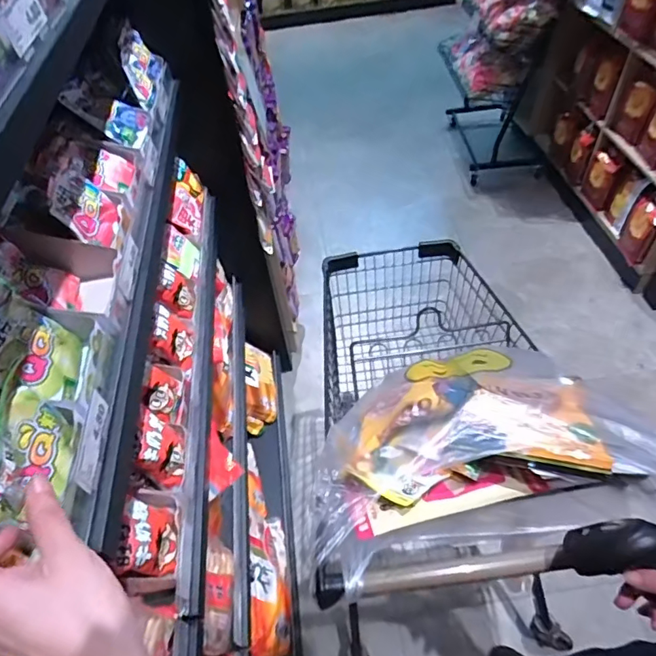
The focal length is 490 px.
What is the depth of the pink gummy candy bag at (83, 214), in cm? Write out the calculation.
Edge pixels: (49, 180), (116, 241)
True size ≈ 11.1 cm
Size in the image = √((116 − 49)² + (241 − 180)²) = 91 px
Distance = focal length × true size ÷ size in the image = 490 × 11.1 ÷ 91 = 59.8 cm
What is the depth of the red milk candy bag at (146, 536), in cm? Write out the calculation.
Edge pixels: (135, 496), (135, 575)
True size ≈ 9.6 cm
Size in the image = 575 − 496 = 79 px
Distance = focal length × true size ÷ size in the image = 490 × 9.6 ÷ 79 = 59.5 cm
